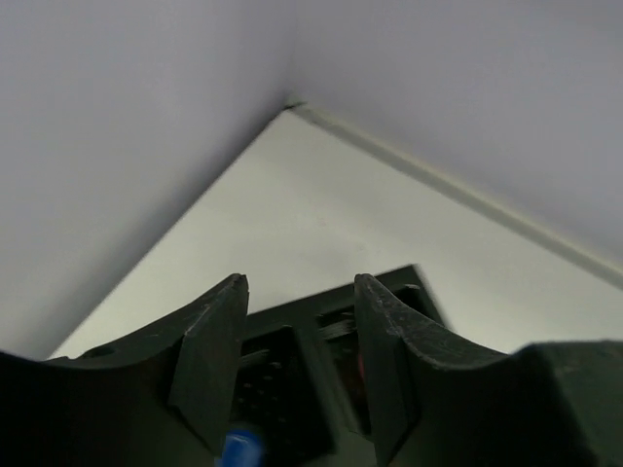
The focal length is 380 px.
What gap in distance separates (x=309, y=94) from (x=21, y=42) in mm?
389

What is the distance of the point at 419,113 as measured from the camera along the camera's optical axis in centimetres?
48.1

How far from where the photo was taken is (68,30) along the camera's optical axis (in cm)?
21.5

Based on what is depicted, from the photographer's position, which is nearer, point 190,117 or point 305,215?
point 190,117

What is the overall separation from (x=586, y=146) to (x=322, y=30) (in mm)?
328

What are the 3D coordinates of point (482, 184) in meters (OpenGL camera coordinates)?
(0.226, 0.074, -0.509)

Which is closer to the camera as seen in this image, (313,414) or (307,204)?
(313,414)

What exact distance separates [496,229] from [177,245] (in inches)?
15.05

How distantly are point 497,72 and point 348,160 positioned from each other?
19.3 centimetres

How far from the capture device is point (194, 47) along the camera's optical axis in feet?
1.047

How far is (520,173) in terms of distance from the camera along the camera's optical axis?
0.470 meters

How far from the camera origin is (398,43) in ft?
1.402

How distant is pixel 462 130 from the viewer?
1.537 ft

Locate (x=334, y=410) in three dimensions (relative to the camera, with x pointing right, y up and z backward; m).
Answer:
(0.011, -0.097, -0.215)

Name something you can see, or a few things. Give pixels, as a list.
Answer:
- black box (292, 375)

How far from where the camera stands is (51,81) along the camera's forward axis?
221 millimetres

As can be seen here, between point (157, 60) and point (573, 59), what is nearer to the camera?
point (157, 60)

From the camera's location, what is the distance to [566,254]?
0.491 meters
